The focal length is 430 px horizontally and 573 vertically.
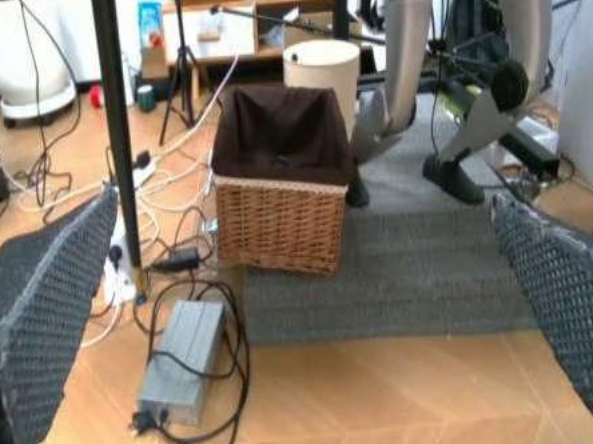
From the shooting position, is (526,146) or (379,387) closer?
(379,387)

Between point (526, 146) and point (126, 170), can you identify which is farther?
point (526, 146)

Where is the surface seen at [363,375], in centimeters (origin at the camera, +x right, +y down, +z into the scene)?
(15.1, 26.0, 101.1)

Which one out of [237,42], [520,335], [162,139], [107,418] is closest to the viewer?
[107,418]

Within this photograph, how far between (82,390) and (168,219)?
0.60 meters

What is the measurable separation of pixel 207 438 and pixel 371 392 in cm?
36.2

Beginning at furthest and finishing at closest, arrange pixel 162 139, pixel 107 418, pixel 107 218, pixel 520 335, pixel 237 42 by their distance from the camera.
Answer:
pixel 237 42
pixel 162 139
pixel 520 335
pixel 107 418
pixel 107 218

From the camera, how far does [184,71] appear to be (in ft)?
6.67

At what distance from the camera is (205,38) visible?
2.21m

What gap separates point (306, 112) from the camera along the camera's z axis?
1317 mm

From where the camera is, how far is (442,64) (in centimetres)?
203.4

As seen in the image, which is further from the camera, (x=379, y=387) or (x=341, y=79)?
(x=341, y=79)

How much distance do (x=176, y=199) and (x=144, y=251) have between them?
27.6 centimetres

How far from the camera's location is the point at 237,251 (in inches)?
41.06

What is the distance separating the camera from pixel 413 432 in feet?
2.98

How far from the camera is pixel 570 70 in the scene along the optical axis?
5.372 feet

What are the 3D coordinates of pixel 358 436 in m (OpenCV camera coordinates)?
(0.123, 0.325, 0.902)

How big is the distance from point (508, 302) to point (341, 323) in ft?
1.29

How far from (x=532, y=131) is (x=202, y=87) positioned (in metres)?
1.61

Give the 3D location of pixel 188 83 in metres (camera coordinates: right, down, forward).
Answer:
(-0.583, -0.566, 2.263)

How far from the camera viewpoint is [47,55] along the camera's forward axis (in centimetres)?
212.4

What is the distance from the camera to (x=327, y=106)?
1278mm

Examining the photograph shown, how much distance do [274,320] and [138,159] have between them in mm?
954
